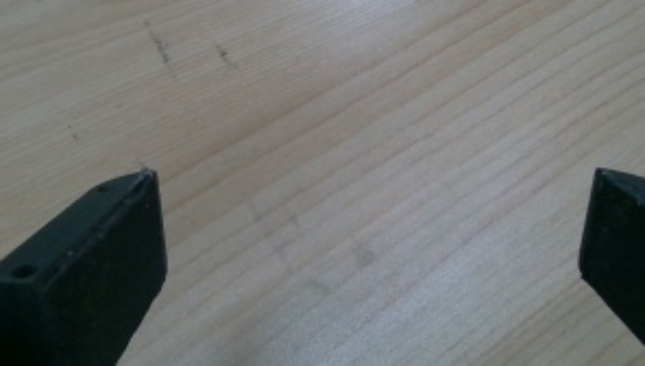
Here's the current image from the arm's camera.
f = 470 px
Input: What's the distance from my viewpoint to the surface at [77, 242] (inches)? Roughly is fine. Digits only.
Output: 3
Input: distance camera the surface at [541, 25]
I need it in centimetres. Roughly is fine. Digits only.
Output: 19
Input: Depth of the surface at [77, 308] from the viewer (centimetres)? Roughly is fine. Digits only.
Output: 7
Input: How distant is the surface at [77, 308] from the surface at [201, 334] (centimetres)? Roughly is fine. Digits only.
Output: 7
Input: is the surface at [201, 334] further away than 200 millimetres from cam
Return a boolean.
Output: false
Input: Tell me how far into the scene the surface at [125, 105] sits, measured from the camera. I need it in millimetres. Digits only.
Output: 179
